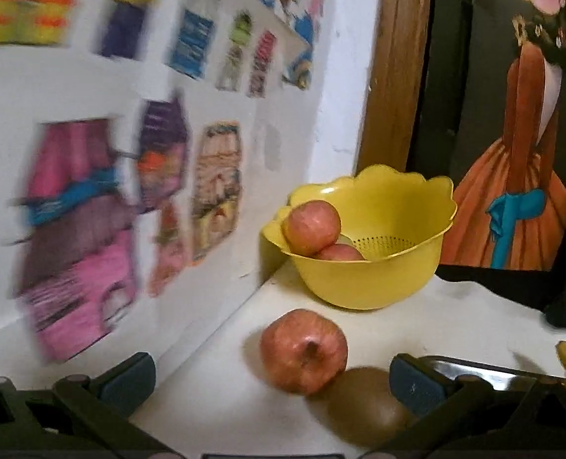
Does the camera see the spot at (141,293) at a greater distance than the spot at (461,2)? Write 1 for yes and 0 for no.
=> 0
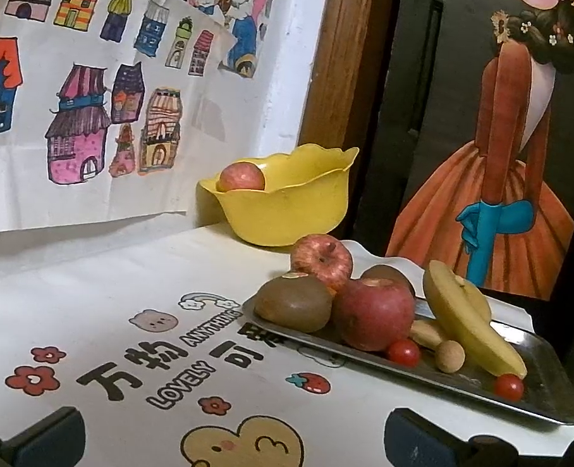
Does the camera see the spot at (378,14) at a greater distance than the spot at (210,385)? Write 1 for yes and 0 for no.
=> 1
